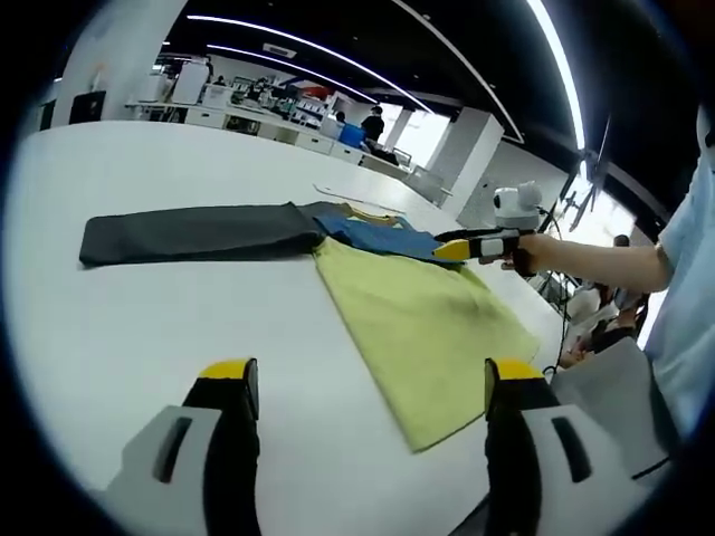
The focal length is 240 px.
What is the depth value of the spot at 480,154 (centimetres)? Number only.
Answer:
396.9
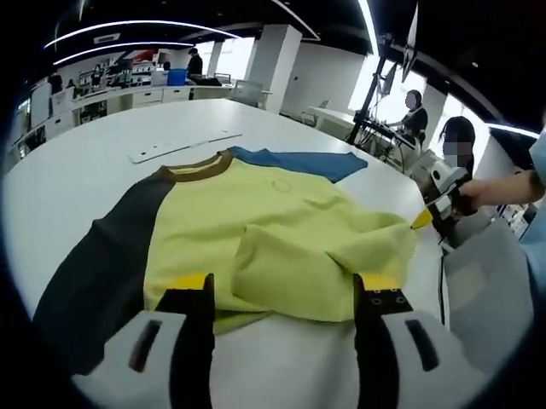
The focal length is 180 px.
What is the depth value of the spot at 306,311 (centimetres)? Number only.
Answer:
13.1
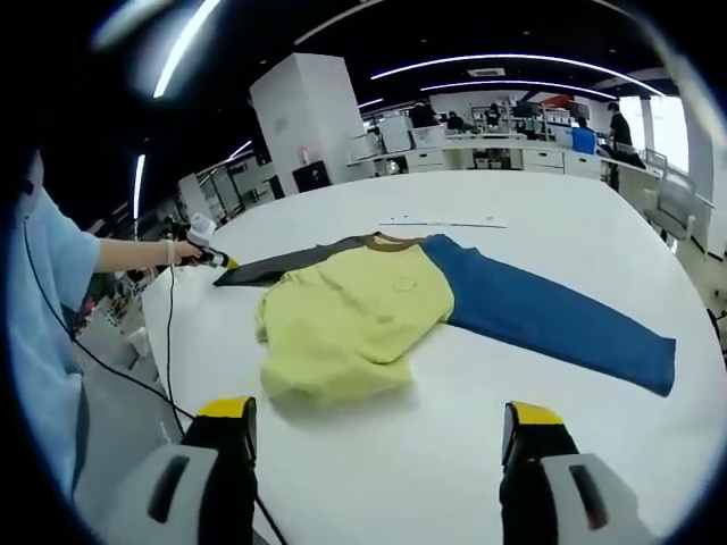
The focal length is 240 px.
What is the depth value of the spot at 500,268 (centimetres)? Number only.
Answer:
31.3
